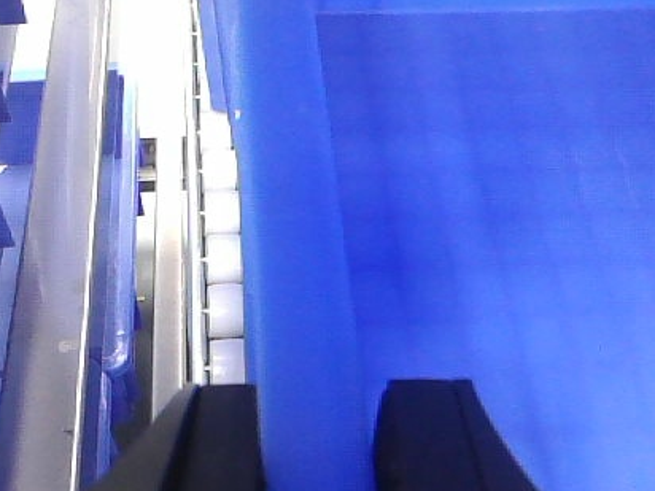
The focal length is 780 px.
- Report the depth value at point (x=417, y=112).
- 326 mm
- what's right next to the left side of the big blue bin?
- a row of white rollers
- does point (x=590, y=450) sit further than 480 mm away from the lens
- No
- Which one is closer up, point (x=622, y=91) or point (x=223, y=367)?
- Point (x=622, y=91)
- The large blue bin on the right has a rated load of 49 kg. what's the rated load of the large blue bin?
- The large blue bin is rated for 49 kg.
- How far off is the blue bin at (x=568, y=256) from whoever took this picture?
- 308 mm
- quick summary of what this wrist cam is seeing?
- Two dark gripper fingers sit on either side of the rim of a large blue bin, with white rollers, metal rails and more blue plastic to the left.
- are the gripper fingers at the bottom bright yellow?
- No, the gripper fingers are black.
